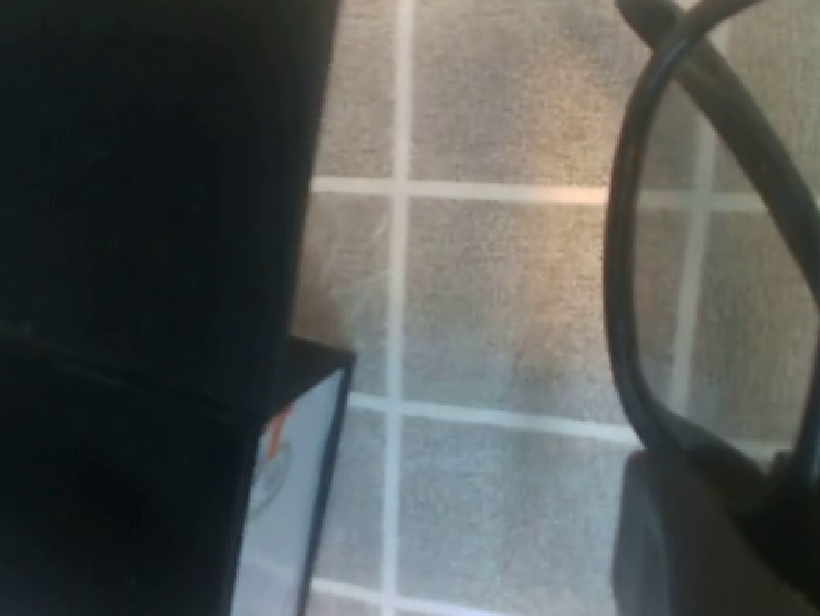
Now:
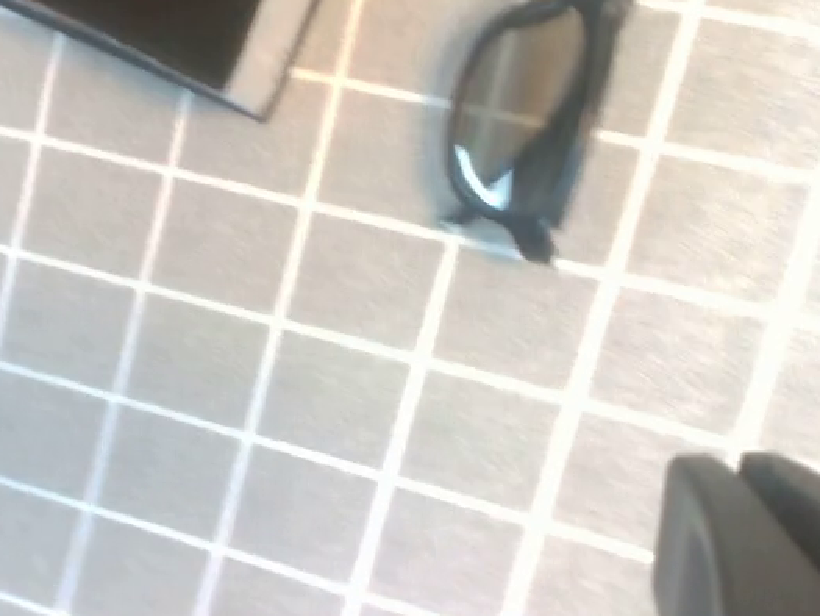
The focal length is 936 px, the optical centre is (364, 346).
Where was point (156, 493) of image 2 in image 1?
out of view
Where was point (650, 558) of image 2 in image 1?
out of view
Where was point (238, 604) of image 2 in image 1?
out of view
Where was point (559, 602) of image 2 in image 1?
out of view
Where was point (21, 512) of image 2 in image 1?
out of view
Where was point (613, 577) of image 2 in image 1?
out of view
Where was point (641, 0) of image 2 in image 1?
out of view
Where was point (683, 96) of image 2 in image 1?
out of view
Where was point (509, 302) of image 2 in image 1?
out of view
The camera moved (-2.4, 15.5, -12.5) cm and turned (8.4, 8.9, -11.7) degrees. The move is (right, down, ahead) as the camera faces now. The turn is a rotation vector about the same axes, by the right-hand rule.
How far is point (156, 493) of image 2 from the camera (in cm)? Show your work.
In image 1: out of view, so can't triangulate
Estimated depth ≈ 31.4 cm
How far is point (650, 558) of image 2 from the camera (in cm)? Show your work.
In image 1: out of view, so can't triangulate
Estimated depth ≈ 27.9 cm
